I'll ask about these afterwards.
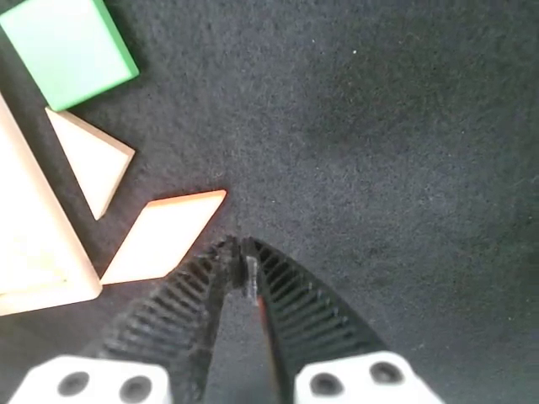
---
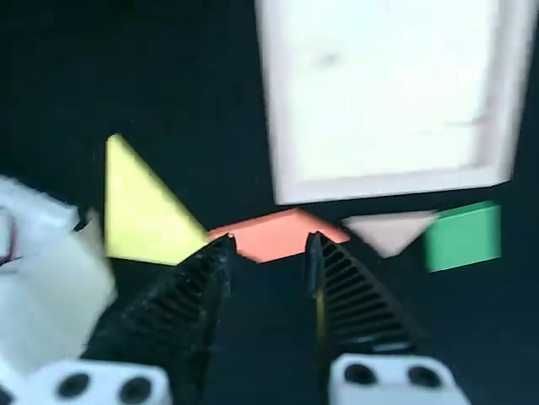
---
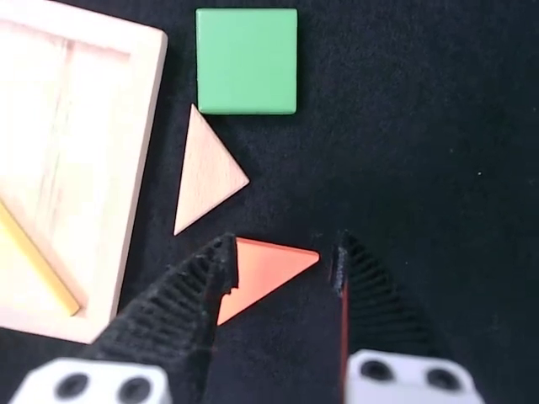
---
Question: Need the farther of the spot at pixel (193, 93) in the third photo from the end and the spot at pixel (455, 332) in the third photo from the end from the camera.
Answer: the spot at pixel (455, 332) in the third photo from the end

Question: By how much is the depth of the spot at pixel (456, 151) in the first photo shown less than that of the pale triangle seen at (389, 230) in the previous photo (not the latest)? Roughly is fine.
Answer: 7 cm

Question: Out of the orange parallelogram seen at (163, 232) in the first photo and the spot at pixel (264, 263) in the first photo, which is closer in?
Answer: the spot at pixel (264, 263) in the first photo

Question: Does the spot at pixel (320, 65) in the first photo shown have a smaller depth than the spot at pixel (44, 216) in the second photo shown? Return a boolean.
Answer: true

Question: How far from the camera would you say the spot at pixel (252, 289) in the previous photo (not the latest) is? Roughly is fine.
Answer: 24 cm

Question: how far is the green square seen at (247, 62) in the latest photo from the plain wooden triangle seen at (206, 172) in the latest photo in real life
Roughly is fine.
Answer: 4 cm

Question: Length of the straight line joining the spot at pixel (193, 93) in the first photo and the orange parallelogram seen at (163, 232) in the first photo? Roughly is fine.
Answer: 6 cm

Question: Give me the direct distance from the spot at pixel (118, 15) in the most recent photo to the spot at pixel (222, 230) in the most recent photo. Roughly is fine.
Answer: 9 cm

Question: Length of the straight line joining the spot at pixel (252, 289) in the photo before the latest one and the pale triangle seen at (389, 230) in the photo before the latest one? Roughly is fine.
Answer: 9 cm

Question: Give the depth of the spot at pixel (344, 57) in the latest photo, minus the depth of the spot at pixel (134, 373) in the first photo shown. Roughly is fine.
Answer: 7 cm

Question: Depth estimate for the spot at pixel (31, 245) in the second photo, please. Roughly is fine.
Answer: 20 cm

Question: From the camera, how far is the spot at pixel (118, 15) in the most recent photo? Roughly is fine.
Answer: 14 cm

